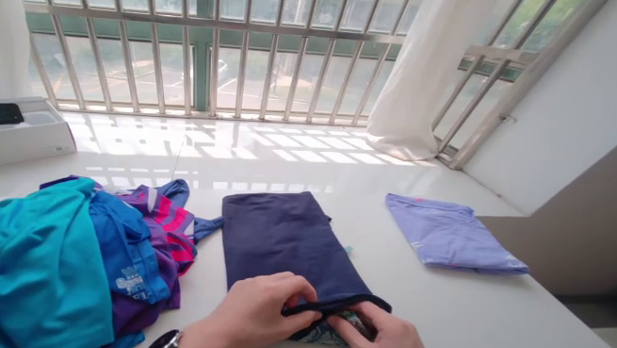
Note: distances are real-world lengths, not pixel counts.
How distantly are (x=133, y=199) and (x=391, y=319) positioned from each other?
42.9 cm

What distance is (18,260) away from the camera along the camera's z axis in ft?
0.831

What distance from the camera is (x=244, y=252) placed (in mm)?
437

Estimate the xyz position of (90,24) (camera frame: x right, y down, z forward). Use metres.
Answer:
(-0.667, -0.607, 0.799)

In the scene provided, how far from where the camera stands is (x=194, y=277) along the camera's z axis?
0.397 m

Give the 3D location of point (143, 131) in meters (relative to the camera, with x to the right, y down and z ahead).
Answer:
(-0.702, -0.240, 1.141)

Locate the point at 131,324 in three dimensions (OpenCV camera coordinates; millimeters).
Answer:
(-199, 225, 291)

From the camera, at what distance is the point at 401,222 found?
0.605m

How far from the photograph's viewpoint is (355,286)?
0.435 m

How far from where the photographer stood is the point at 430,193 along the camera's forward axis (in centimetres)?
120.2

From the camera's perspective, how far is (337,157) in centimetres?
101.4

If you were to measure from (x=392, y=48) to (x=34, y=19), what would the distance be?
3.983ft

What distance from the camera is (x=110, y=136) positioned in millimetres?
1112

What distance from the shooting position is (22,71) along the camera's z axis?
78.4cm

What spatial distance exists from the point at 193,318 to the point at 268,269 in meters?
0.128

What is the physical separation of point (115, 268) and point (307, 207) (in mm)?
359

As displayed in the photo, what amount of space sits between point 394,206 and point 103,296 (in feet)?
1.797
